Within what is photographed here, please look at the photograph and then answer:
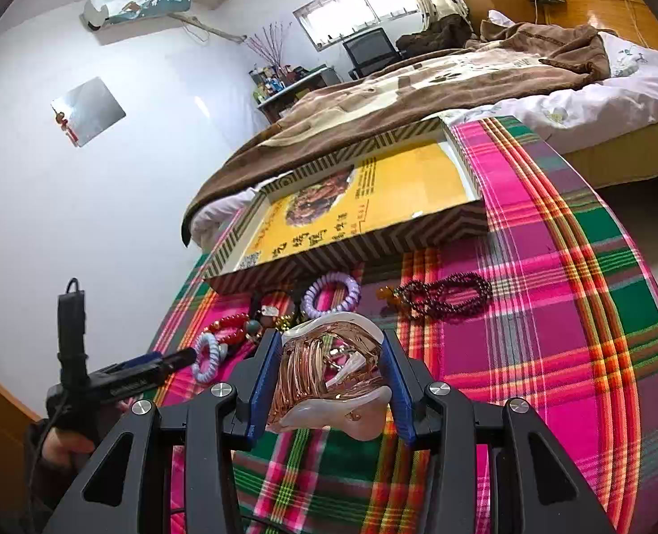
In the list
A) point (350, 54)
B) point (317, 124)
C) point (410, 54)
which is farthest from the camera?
point (350, 54)

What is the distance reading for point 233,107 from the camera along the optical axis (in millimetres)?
2019

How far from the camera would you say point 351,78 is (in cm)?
224.3

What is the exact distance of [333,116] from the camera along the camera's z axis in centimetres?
93.2

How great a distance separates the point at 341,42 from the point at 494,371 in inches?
117.09

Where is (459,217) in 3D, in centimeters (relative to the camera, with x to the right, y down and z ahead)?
(10.1, -3.8, 19.3)

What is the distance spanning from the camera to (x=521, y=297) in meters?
0.15

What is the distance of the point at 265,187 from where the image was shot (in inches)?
18.81

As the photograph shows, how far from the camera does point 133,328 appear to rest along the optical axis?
112.1 centimetres

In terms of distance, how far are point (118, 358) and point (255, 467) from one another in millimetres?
1329

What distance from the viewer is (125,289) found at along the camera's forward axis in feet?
3.68

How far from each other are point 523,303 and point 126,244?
5.156 feet

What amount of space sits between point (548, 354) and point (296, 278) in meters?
0.24

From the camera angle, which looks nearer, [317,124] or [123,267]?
[317,124]

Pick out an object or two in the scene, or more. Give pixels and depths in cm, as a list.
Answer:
- purple coil (330, 296): 24.5 cm
- plaid cloth (531, 325): 13.3 cm

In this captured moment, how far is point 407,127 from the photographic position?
1.162ft

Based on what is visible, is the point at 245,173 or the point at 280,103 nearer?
the point at 245,173

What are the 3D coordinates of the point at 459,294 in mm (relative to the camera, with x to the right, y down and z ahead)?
(92, 19, 178)
